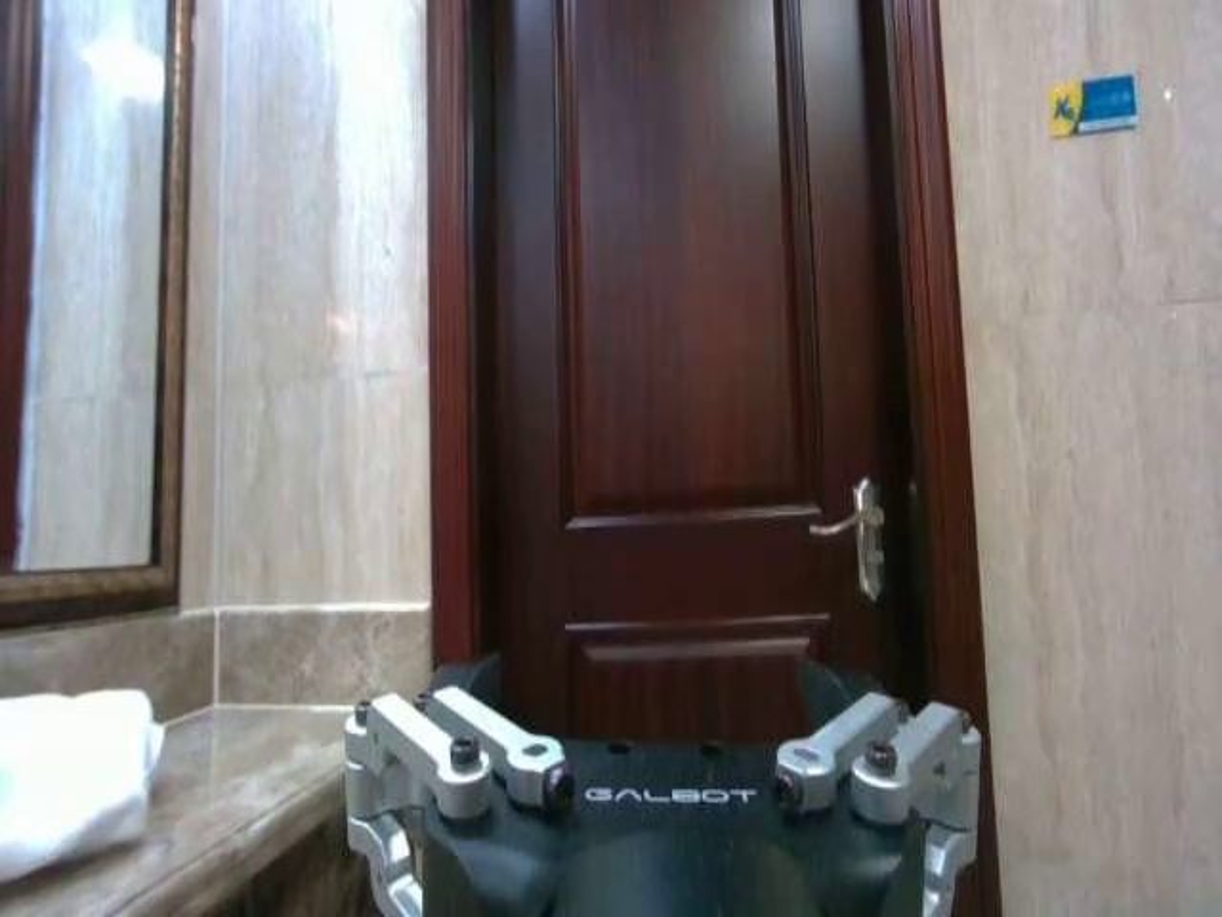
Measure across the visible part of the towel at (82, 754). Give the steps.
Physical span ≈ 14.1 cm
Opposite edges: (82, 694), (82, 858)
Span in pixels = 858 - 694 = 164 px
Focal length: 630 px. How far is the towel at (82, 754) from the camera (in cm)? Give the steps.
Distance = focal length · physical span / span in pixels = 630 · 14.1 / 164 = 54.2 cm
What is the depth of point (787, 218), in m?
1.061
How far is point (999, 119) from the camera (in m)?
0.947
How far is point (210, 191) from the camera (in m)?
1.072
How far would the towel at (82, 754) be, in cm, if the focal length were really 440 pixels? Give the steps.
Distance = focal length · physical span / span in pixels = 440 · 14.1 / 164 = 37.8 cm
